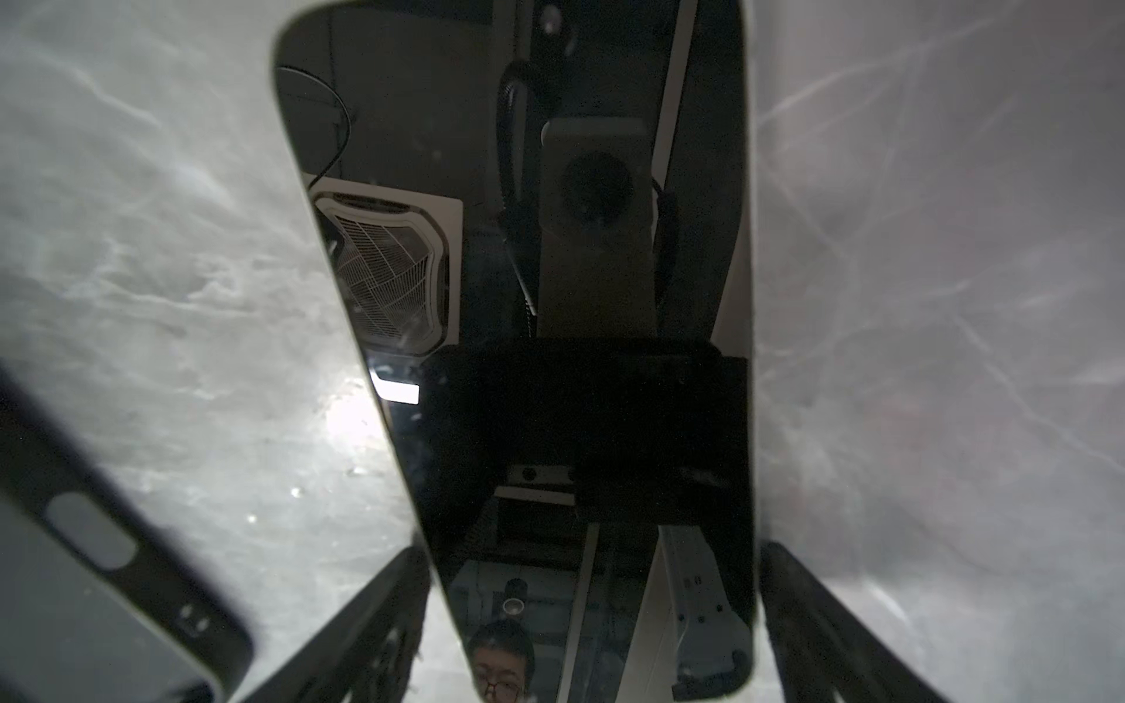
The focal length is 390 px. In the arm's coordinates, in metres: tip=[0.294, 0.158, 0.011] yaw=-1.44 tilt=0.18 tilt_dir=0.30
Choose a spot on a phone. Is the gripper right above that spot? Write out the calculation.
Phone: at (549, 304)
Spot straight below the gripper: (582, 563)
Error right in the picture ≈ -0.006 m
Error up in the picture ≈ 0.059 m
Picture right, in the arm's axes = (cos(yaw), sin(yaw)) = (cos(-1.44), sin(-1.44)) = (0.130, -0.991)
Picture up, in the arm's axes = (-sin(yaw), cos(yaw)) = (0.991, 0.130)
Move = error right × picture right + error up × picture up = -0.006 × (0.130, -0.991) + 0.059 × (0.991, 0.130) = (0.058, 0.014) m
Target = tip + move = (0.294, 0.158) + (0.058, 0.014) = (0.352, 0.172) m
Length of the move = √(0.058² + 0.014²) = 0.060 m
Lined up (within 0.02 m)? 0.060 ≥ 0.02, so no
